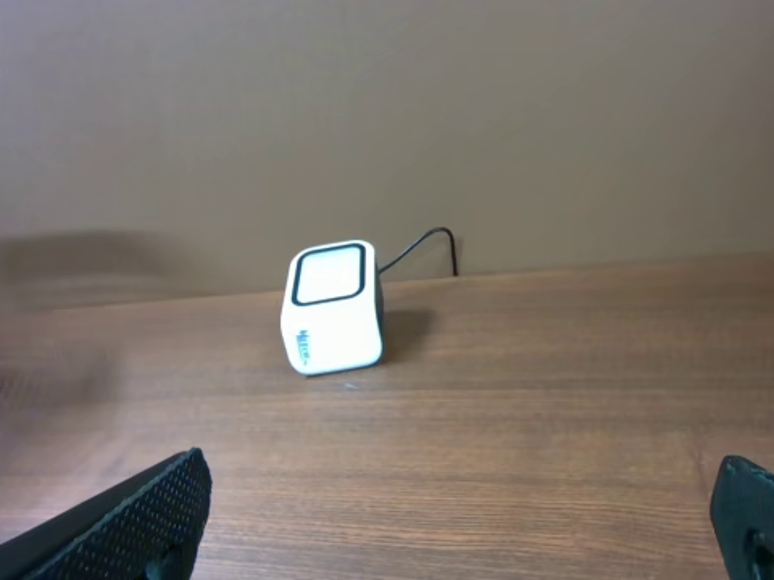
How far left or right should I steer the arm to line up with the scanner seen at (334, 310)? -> left: 0.118 m
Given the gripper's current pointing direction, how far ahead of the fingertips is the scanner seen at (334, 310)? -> 0.352 m
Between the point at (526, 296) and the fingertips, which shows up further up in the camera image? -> the point at (526, 296)
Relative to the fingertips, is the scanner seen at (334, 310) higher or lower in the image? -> higher
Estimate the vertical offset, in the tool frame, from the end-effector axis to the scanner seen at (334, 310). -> down: 0.144 m
